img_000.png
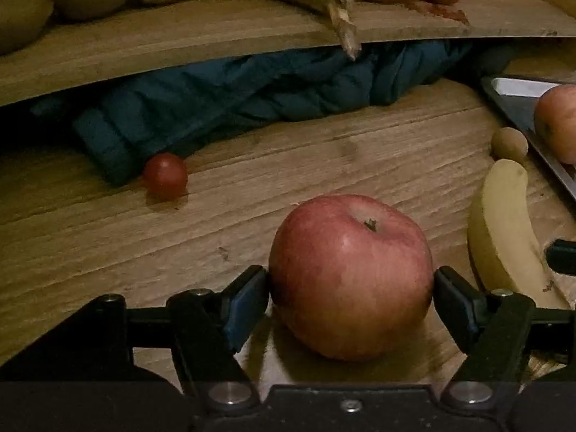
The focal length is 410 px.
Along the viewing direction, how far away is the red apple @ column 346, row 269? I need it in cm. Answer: 13.0cm
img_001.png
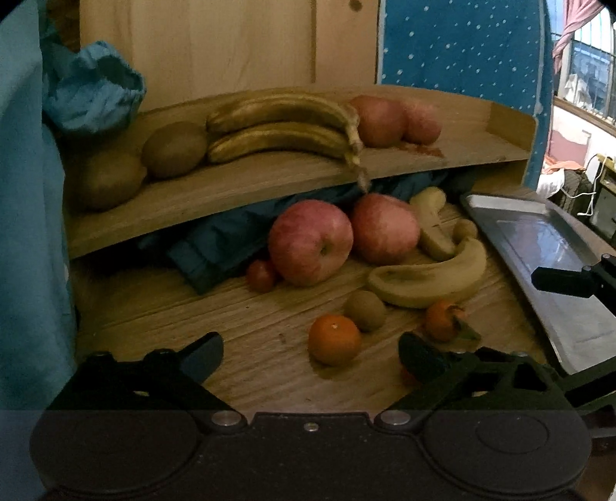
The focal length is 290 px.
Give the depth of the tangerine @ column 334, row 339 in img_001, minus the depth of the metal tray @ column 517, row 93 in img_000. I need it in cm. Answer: -22.1cm
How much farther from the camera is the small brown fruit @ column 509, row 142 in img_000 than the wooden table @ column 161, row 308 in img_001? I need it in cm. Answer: 7.4cm
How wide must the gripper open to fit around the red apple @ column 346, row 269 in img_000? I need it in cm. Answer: 5.9cm
